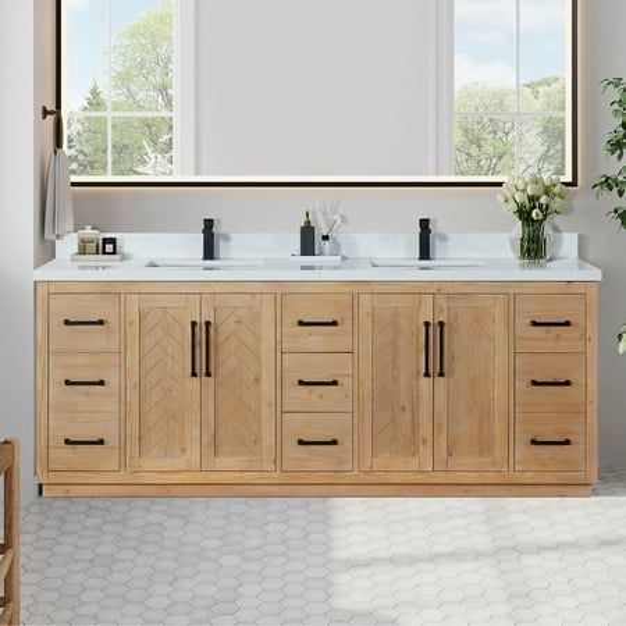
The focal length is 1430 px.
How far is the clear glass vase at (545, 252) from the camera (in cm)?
558.6
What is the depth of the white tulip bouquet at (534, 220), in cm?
558.6
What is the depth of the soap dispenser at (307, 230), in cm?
567.2
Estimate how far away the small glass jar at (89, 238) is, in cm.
567.2
